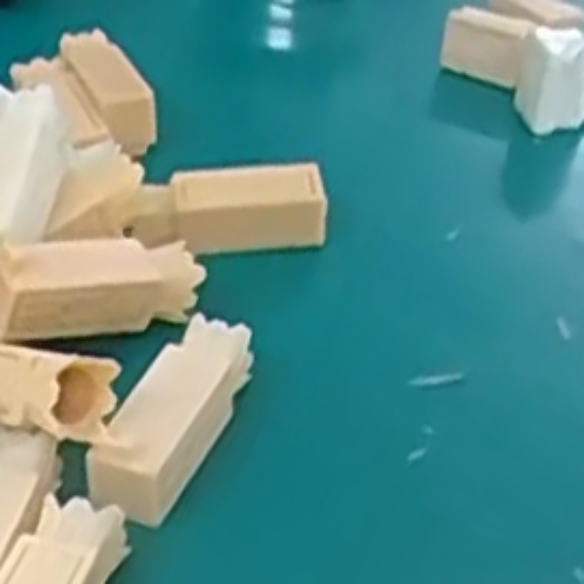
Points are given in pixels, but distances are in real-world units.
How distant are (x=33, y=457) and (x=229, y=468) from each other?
53 millimetres

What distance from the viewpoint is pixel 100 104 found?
0.471 meters

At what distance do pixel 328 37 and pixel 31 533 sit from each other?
0.318 m

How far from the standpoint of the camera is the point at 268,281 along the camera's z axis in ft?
1.383

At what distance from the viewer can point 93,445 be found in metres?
0.335

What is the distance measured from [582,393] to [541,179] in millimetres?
110

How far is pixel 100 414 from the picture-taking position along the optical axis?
0.341 metres

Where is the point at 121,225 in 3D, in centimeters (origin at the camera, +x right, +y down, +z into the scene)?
(-5.2, -2.0, 42.1)

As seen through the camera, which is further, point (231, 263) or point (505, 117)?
point (505, 117)

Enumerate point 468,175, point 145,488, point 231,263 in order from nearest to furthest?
point 145,488
point 231,263
point 468,175

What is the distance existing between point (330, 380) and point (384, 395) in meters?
0.016

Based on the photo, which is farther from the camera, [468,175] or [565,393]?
[468,175]

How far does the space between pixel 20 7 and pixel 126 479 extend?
1.022 ft

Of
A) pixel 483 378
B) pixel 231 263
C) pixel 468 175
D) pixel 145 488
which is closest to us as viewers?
pixel 145 488

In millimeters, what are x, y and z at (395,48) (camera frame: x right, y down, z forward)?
(43, -101, 582)

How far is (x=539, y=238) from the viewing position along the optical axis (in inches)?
17.50

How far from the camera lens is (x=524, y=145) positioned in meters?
0.494

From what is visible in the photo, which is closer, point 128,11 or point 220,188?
point 220,188

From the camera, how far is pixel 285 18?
1.902 feet

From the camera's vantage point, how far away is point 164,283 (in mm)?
389

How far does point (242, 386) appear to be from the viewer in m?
0.381

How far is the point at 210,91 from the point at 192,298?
0.191m

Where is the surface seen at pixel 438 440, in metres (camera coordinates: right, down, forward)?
(0.039, 0.040, 0.372)
